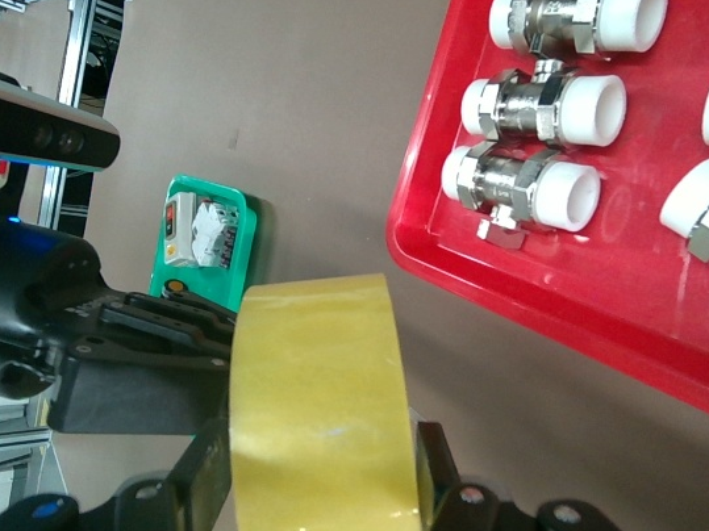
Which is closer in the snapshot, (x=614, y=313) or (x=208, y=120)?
(x=614, y=313)

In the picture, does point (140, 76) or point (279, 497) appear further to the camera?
point (140, 76)

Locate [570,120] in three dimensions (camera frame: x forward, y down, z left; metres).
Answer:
(0.303, -0.087, -0.130)

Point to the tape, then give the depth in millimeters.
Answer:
[317, 379], 139 millimeters

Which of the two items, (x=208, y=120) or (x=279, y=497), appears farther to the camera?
(x=208, y=120)

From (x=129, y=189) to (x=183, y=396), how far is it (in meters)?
0.952

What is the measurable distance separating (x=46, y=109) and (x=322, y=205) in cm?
34.7

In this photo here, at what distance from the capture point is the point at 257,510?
0.444ft

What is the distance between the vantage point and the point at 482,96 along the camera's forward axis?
13.62 inches

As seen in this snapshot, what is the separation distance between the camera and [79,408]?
194mm

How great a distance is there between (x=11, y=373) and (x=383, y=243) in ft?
1.049

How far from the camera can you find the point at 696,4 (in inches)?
11.54

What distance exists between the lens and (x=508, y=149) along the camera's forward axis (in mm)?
353

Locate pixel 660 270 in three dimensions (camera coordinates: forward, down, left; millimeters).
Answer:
(295, 3, -180)

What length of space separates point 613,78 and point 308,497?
28.8cm

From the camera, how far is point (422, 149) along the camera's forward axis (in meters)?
0.415

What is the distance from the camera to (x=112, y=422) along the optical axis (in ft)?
0.658

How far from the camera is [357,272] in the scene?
0.501 metres
